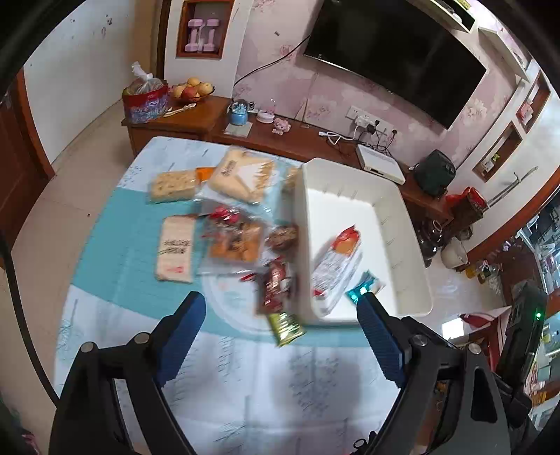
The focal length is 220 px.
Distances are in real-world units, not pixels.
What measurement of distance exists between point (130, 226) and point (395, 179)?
1.33 m

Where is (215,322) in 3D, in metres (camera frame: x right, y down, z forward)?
(-0.094, 0.126, 0.295)

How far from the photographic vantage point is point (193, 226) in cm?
36.0

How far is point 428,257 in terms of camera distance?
1.22 metres

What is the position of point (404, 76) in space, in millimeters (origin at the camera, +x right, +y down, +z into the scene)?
(721, -923, 811)

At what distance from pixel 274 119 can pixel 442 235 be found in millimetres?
1332

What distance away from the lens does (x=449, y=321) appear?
120.0cm

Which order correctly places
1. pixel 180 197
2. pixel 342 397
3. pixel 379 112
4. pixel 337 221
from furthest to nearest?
1. pixel 379 112
2. pixel 337 221
3. pixel 180 197
4. pixel 342 397

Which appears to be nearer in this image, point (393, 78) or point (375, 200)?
point (375, 200)

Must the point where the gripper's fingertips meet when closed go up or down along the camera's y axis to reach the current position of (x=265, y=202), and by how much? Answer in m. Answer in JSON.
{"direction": "up", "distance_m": 0.092}

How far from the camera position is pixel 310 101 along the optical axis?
1.14 metres

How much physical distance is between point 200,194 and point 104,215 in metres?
0.23

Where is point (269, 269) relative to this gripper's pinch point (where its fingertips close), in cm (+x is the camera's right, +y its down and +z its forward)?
(-1.4, 1.4, 19.9)

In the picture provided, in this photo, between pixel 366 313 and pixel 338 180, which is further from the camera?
pixel 338 180

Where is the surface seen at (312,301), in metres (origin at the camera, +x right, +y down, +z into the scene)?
(0.042, 0.080, 0.260)

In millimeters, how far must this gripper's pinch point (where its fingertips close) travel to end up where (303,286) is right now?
175

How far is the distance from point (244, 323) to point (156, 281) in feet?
0.51

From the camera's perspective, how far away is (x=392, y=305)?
38.1 cm

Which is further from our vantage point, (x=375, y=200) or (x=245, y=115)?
(x=245, y=115)

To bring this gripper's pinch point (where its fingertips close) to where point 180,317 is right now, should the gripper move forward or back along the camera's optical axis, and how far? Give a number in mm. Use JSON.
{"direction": "back", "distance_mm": 45}

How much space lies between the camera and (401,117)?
109.3cm

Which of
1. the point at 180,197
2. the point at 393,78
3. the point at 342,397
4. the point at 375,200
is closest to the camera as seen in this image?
the point at 342,397

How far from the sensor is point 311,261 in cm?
28.8

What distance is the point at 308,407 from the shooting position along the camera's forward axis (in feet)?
0.83

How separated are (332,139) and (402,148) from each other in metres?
0.57

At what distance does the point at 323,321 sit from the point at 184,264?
226 millimetres

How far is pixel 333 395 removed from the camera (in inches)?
10.59
